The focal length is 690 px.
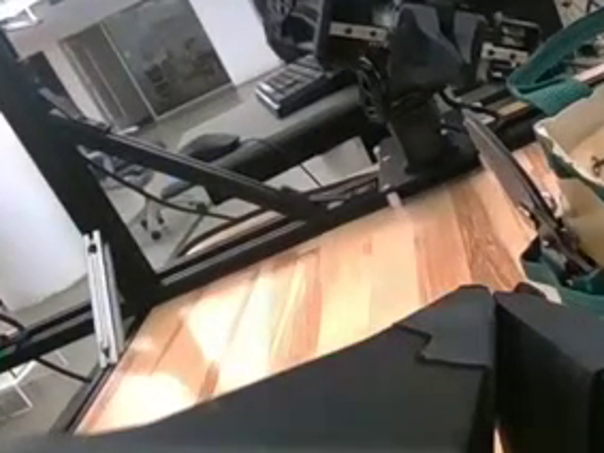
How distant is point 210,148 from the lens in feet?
3.577

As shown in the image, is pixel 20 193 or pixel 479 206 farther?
pixel 20 193

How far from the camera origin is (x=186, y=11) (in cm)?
483.1

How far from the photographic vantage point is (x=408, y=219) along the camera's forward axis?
694 millimetres

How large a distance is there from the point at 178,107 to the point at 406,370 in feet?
16.531

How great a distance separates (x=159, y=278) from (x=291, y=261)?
0.570 ft

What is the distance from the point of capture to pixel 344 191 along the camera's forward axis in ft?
2.650

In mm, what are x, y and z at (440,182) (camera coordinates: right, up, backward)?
(150, 47, -741)

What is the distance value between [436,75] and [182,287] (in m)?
0.426

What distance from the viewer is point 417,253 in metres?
0.611

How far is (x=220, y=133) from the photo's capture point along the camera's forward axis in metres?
1.129

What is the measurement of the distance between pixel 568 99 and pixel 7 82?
613 mm

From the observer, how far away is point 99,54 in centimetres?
483.7

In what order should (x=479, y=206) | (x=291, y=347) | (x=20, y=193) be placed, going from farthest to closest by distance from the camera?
1. (x=20, y=193)
2. (x=479, y=206)
3. (x=291, y=347)

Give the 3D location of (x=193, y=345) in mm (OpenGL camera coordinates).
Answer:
(-97, -109, -678)

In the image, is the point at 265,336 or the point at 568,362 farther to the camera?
the point at 265,336

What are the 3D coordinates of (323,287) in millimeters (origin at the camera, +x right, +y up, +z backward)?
(21, -55, -646)

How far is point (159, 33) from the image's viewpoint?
15.917 feet

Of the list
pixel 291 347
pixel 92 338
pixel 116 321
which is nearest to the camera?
pixel 291 347

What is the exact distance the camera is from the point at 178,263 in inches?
33.66

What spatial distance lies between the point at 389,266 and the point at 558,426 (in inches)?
21.53

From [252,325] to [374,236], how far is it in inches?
5.84

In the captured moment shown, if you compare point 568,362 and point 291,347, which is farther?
point 291,347
